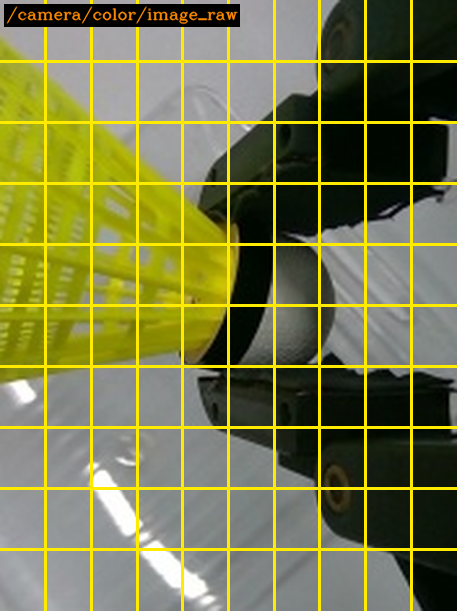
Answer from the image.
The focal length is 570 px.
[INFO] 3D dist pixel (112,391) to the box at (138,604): 104 mm
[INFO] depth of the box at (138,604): 262 mm
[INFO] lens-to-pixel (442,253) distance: 275 mm
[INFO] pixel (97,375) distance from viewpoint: 279 mm
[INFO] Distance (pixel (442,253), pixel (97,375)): 180 mm
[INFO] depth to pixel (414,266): 276 mm
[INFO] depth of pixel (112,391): 278 mm
